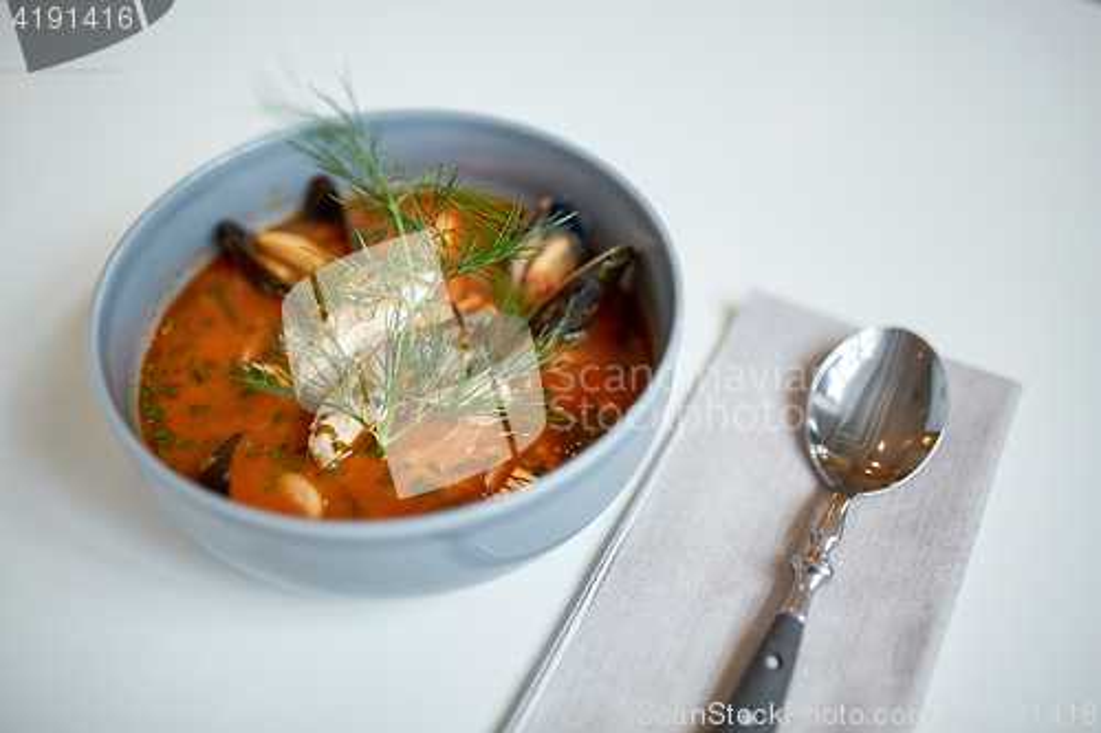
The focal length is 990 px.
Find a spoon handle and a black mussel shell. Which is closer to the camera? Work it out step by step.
Spoon handle: pixel (787, 630), depth ≈ 27.6 cm
Black mussel shell: pixel (582, 293), depth ≈ 33.2 cm
Depths: 27.6 < 33.2
Answer: spoon handle
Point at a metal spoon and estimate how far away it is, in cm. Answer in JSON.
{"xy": [851, 456], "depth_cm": 32.6}
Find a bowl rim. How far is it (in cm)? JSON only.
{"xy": [393, 522], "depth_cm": 24.1}
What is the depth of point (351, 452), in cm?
30.9
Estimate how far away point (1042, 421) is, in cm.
35.9
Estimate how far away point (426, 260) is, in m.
0.327
